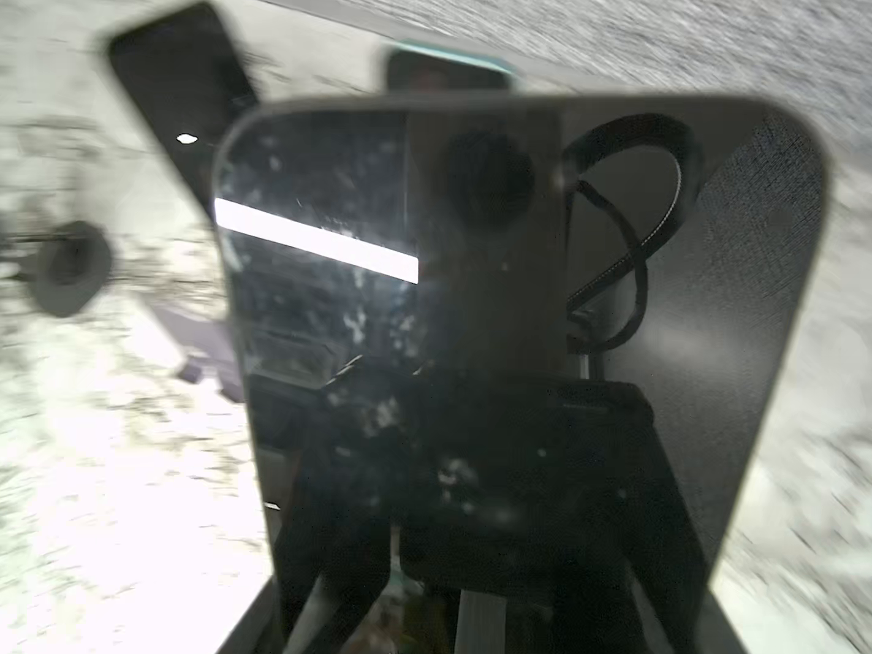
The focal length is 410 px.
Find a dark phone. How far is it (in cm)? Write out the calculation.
Location: (176, 64)
Opposite edges: (153, 131), (248, 81)
Apparent size = √((248 − 153)² + (131 − 81)²) = 107 px
Real size ≈ 6.2 cm
Distance = focal length × real size / apparent size = 410 × 6.2 / 107 = 23.8 cm
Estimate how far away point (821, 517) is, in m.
0.293
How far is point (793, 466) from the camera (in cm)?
30.2
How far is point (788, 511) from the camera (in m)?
0.295
